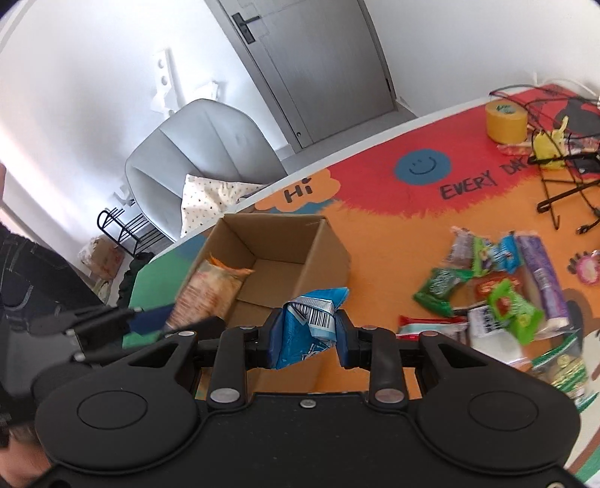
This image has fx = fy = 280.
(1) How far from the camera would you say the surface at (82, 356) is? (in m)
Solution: 0.115 m
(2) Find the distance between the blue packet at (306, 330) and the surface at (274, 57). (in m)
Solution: 1.838 m
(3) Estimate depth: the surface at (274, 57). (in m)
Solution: 1.471 m
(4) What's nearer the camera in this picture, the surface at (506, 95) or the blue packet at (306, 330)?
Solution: the blue packet at (306, 330)
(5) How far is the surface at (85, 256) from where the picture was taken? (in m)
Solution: 1.991 m
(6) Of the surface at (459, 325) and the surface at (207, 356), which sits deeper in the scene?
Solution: the surface at (459, 325)
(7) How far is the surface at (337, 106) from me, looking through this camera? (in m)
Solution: 1.807 m
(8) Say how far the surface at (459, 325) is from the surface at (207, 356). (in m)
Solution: 0.231 m
